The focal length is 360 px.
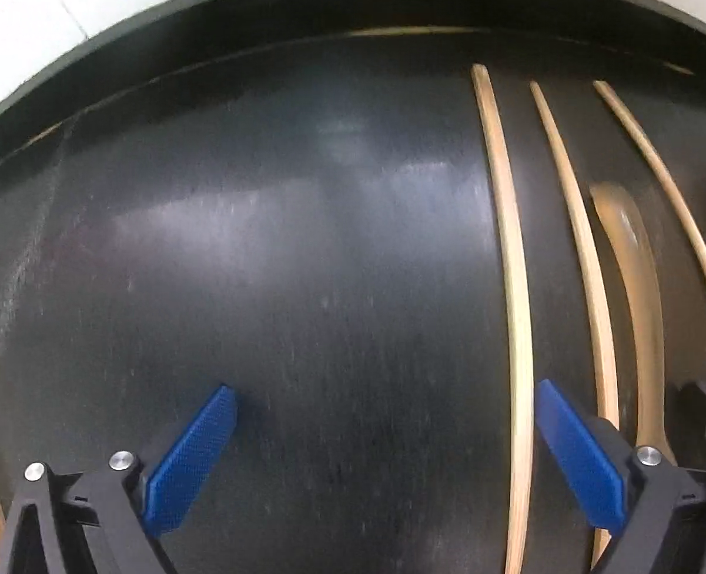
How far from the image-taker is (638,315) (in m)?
0.104

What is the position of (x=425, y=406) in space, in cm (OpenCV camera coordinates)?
(2.3, 3.9, 11.2)

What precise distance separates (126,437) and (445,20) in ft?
0.792

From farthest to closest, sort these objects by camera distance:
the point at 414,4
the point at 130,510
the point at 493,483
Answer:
the point at 414,4
the point at 493,483
the point at 130,510

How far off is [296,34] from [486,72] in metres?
0.096

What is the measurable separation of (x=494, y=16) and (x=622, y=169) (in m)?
0.101

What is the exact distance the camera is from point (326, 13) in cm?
13.8

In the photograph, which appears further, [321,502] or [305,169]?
[305,169]

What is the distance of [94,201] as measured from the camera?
14.4 cm

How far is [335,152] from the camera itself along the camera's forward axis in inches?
5.32

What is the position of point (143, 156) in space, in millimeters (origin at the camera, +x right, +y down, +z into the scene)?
(-102, -62, 146)

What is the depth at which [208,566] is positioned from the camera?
0.338 ft

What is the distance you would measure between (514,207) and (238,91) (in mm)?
134

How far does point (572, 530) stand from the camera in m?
0.094

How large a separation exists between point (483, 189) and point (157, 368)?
5.59 inches

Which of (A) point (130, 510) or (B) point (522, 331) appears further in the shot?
(B) point (522, 331)

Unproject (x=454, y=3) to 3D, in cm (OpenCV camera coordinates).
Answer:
(4.7, -13.9, 13.2)

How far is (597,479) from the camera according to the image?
0.202 ft

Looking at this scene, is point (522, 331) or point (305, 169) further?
point (305, 169)

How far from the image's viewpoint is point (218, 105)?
0.484 ft

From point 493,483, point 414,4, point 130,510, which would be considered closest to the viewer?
point 130,510

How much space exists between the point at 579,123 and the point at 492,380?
123 mm

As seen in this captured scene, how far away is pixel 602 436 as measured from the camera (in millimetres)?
70
